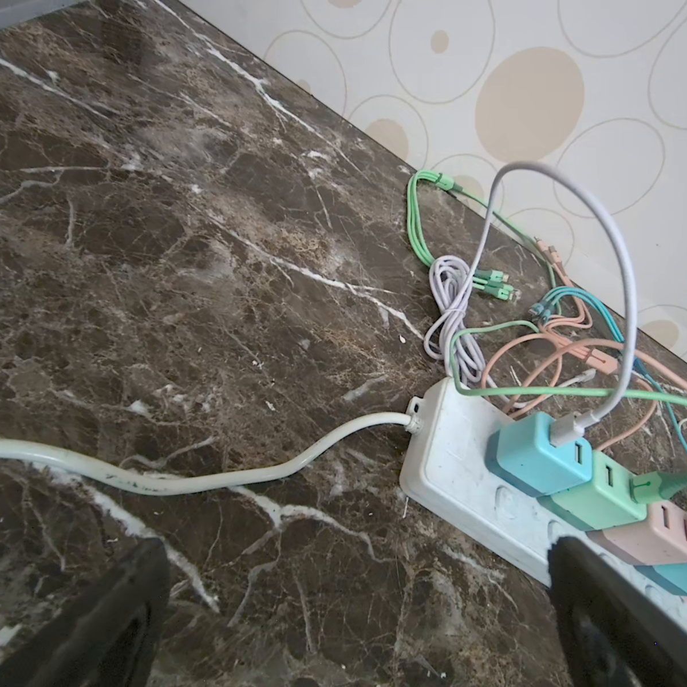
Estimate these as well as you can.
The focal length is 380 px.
> The long white power strip near (448, 480) on the left side of the tool?
a: No b: Yes
a
> If the end effector travels 20 centimeters straight along where it's pointed, does it stop short of the teal charger plug near (543, 468)?
a: No b: Yes
a
> How deep is the long white power strip near (448, 480) relative to the fingertips, in the gripper's pointing direction?
a: 10.7 centimeters b: 18.0 centimeters
a
> what's the side-to-side gap from the fingers to the teal charger plug near (543, 468)
a: left: 10.9 centimeters b: right: 10.9 centimeters
b
